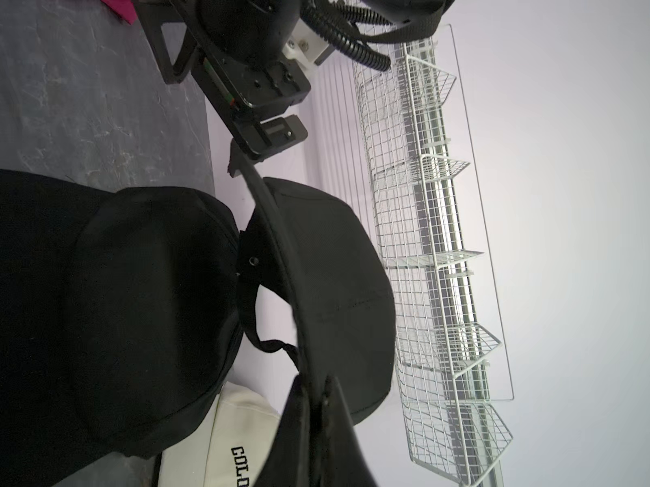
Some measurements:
> What's the camera's distance to point (x=144, y=177)?
about 0.291 m
> Determine whether point (x=465, y=428) or point (x=9, y=141) is closer to the camera.
point (x=9, y=141)
> How far does point (x=21, y=87) lie from the point of view of this shot?
about 0.179 m
> How far off is point (x=604, y=31) from whoever took this picture?
about 0.458 m
> Q: distance between point (x=144, y=177) and point (x=465, y=428)?
about 0.565 m
> From this vantage point, how far off is point (x=535, y=359)?
about 0.440 m
